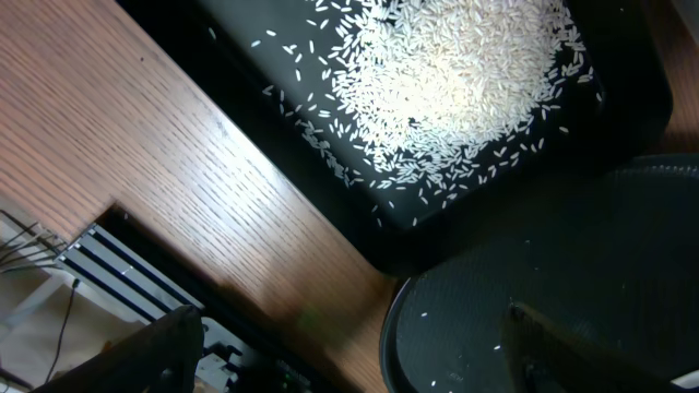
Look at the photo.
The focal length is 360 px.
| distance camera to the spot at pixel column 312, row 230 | 28 centimeters |
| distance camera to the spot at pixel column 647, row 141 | 20 centimeters |
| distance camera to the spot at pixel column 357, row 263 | 29 centimeters |
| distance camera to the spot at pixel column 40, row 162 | 25 centimeters |
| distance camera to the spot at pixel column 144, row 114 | 23 centimeters |
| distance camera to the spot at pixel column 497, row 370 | 35 centimeters |
